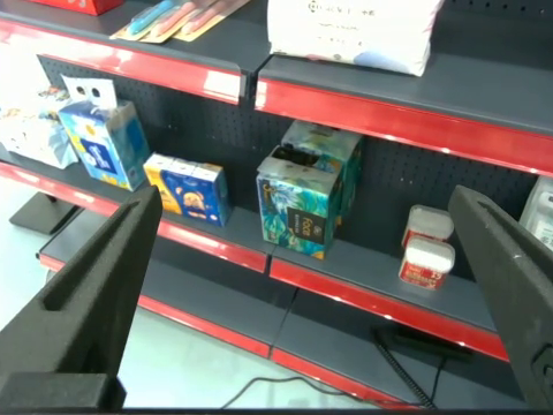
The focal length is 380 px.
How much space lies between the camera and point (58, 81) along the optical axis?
1.04 metres

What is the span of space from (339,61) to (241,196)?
1.388 ft

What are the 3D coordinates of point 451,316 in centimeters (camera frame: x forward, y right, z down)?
(65.5, 30.3, 18.9)

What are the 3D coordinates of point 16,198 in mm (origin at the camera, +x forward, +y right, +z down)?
(1453, -987, -32)

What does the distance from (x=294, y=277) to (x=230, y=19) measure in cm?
45.6

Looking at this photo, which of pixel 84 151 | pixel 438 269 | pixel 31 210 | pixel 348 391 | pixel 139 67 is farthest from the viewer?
pixel 31 210

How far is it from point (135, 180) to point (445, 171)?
64.7cm

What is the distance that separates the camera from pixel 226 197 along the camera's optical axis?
2.510ft

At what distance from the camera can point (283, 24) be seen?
0.46m

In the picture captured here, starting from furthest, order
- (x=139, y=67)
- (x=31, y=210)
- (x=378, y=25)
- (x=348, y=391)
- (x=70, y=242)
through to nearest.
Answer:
(x=31, y=210) → (x=70, y=242) → (x=348, y=391) → (x=139, y=67) → (x=378, y=25)

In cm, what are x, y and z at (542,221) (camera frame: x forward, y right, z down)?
(64.1, 45.1, 2.5)

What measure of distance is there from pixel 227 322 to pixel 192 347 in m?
0.19

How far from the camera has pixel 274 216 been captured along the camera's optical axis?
688 millimetres

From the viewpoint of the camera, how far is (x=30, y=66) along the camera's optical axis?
132.7 centimetres

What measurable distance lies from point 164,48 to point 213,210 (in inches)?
12.93

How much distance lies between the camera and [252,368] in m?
1.05

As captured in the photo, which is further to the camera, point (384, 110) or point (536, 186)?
point (536, 186)

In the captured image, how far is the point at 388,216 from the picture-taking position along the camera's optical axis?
0.80m

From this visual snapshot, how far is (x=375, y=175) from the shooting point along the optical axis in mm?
833

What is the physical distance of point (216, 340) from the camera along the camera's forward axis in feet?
3.62

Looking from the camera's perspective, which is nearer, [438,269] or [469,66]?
[469,66]

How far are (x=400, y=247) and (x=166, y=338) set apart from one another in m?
0.73

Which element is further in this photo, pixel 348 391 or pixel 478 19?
pixel 348 391
